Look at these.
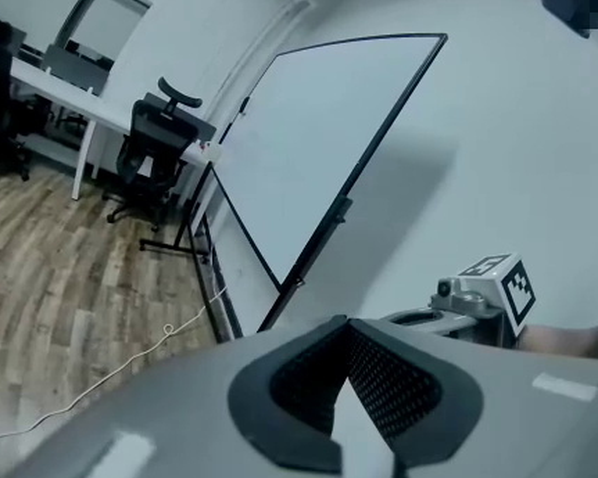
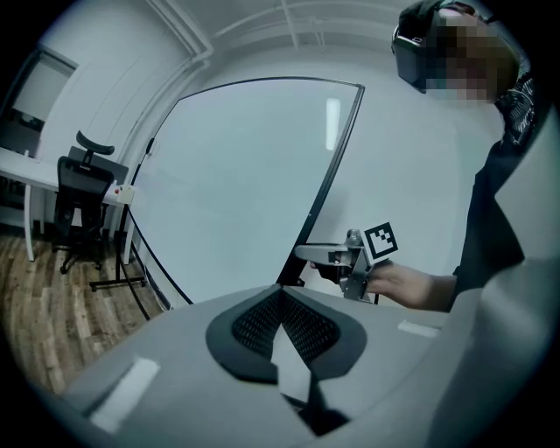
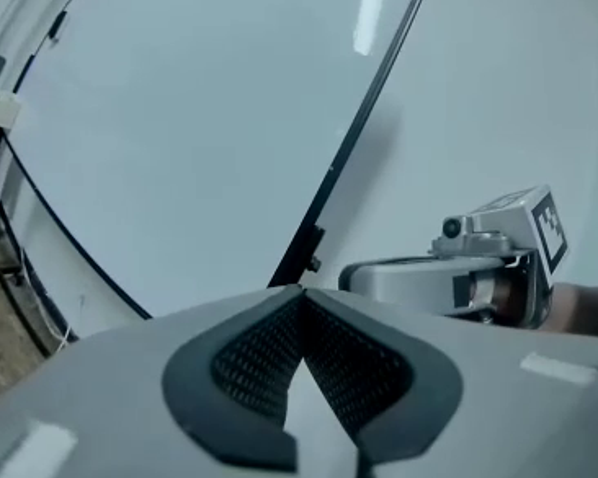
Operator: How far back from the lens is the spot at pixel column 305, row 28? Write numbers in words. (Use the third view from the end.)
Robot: One hundred ninety-eight centimetres.
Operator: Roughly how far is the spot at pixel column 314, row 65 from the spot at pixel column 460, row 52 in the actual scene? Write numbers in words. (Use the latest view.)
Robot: Sixty-one centimetres.
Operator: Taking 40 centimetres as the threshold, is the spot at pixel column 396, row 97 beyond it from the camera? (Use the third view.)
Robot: Yes.
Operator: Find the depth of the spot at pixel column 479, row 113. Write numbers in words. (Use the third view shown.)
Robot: Fifty-nine centimetres.
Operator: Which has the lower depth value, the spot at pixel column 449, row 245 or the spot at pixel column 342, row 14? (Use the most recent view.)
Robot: The spot at pixel column 449, row 245.
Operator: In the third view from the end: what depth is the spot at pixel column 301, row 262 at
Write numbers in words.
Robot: Fifty-nine centimetres.
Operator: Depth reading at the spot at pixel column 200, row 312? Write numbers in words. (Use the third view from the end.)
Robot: One hundred forty-four centimetres.
